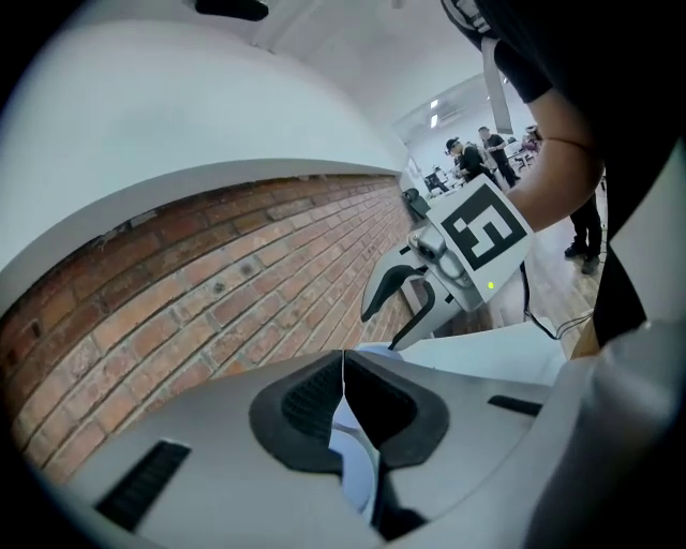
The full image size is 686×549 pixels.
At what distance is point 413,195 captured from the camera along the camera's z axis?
2191mm

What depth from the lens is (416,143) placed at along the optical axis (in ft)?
12.775

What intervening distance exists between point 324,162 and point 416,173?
332.6 cm

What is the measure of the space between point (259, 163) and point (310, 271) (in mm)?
393

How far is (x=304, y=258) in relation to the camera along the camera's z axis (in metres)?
0.588

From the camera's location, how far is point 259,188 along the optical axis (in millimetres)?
521

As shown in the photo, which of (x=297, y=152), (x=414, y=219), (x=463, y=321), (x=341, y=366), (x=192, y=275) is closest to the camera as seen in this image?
(x=341, y=366)

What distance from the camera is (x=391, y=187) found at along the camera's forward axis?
6.465 feet

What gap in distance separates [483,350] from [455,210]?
0.420 meters

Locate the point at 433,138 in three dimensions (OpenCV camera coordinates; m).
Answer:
(2.703, -3.947, 3.694)

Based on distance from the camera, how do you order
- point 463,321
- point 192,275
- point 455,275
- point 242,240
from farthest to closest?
point 463,321 > point 242,240 > point 192,275 > point 455,275

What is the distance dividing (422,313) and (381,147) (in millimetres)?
2070

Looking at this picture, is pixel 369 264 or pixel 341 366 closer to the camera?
pixel 341 366

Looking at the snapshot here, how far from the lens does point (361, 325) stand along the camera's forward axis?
0.707m

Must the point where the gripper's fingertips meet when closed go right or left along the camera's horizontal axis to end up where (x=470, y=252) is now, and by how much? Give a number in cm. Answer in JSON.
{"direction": "right", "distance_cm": 9.5}

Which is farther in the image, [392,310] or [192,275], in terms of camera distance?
[392,310]

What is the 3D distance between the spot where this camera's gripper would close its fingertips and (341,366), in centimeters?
1.8

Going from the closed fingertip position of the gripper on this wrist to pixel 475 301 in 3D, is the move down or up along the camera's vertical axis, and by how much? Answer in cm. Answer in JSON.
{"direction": "up", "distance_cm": 2.2}

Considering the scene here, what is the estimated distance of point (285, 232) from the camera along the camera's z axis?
0.558 meters

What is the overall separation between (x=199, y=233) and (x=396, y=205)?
6.179 ft

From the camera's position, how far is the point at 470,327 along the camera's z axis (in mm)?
1183

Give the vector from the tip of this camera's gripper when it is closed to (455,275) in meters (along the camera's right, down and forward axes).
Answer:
(0.100, -0.049, 0.029)

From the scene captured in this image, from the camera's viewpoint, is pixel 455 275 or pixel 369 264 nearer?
pixel 455 275

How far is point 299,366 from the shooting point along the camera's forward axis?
7.7 centimetres

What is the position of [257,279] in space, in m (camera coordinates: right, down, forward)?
(-0.246, 0.026, 0.436)

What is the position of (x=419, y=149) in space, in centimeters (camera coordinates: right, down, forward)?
(228.6, -362.4, 393.6)

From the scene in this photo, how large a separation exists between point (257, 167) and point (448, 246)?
531mm
